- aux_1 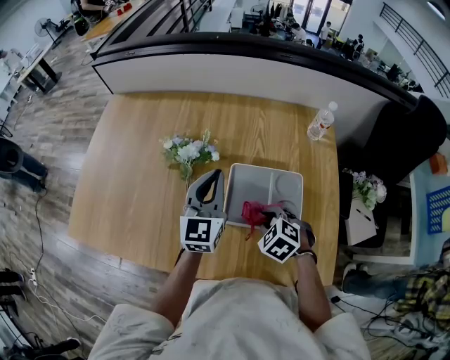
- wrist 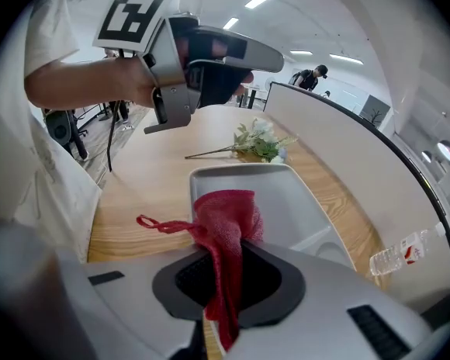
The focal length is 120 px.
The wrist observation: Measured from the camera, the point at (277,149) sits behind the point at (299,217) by 18.0 centimetres.
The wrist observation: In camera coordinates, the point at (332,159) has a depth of 42.1 centimetres.
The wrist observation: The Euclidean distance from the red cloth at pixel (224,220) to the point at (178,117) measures 12.6 centimetres.
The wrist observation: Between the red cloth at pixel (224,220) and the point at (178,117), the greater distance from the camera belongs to the point at (178,117).
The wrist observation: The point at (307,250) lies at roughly 11.3 centimetres from the camera.
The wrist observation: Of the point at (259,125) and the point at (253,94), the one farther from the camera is the point at (253,94).
